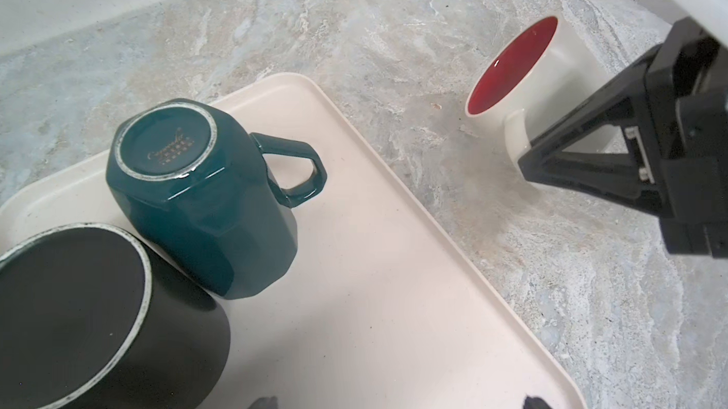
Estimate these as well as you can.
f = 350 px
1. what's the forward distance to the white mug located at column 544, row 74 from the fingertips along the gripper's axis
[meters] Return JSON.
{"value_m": 0.159}
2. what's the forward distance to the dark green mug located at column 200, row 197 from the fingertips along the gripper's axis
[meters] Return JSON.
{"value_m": 0.085}
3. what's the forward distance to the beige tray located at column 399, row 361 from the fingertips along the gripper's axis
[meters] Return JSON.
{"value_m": 0.101}
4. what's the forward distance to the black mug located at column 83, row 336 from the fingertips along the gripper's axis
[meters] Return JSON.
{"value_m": 0.042}
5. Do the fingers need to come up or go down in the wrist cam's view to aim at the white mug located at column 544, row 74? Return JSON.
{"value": "up"}
